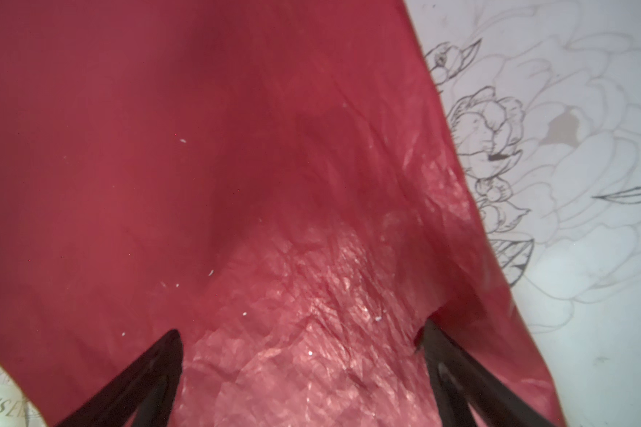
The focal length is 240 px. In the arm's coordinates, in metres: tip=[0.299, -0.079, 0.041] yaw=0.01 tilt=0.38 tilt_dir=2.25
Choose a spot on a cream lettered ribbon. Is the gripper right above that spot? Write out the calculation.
Cream lettered ribbon: pixel (19, 411)
Where the gripper would land: (313, 300)
Gap right in the picture: about -0.249 m
Gap up in the picture: about -0.129 m
Picture right, in the arm's axes = (cos(yaw), sin(yaw)) = (cos(0.01), sin(0.01)) = (1.000, 0.010)
Picture up, in the arm's axes = (-sin(yaw), cos(yaw)) = (-0.010, 1.000)
Move = gap right * picture right + gap up * picture up = -0.249 * (1.000, 0.010) + (-0.129) * (-0.010, 1.000) = (-0.248, -0.131) m
New position = tip + move = (0.299, -0.079) + (-0.248, -0.131) = (0.051, -0.210) m
Length of the move = sqrt((-0.248)^2 + (-0.131)^2) = 0.280 m
Lined up (within 0.02 m)? 0.280 >= 0.02, so no
